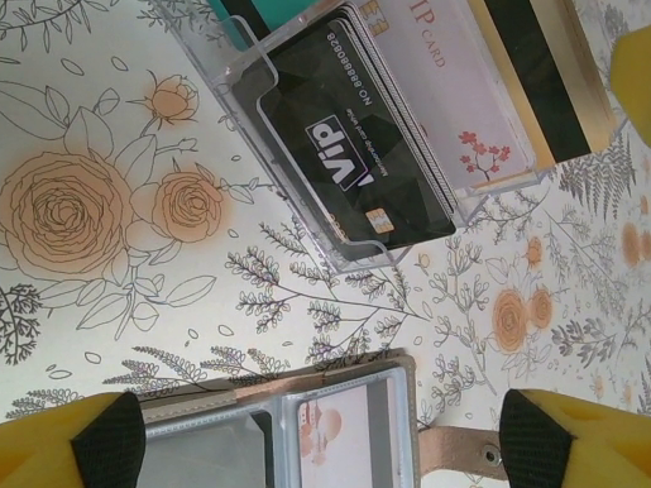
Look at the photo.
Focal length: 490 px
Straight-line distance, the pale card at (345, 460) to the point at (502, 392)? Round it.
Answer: As the crow flies, the pale card at (345, 460) to the point at (502, 392) is 5 inches.
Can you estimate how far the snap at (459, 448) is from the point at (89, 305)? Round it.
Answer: The distance separating the point at (89, 305) and the snap at (459, 448) is roughly 7 inches.
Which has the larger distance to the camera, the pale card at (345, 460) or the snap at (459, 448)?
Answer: In this photo, of the pale card at (345, 460) and the snap at (459, 448), the more distant one is the snap.
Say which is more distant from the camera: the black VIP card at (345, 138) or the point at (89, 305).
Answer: Comparing the point at (89, 305) and the black VIP card at (345, 138), the more distant object is the black VIP card at (345, 138).
